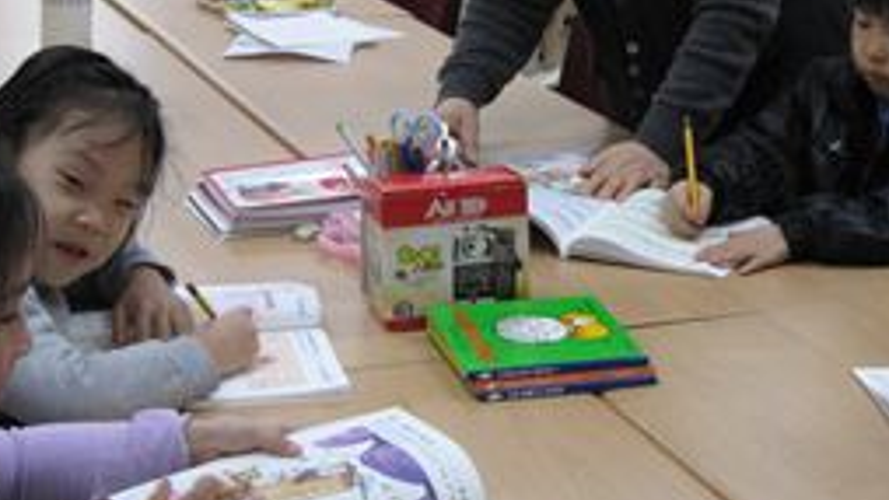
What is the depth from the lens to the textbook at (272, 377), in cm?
198.0
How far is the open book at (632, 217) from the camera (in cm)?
241.4
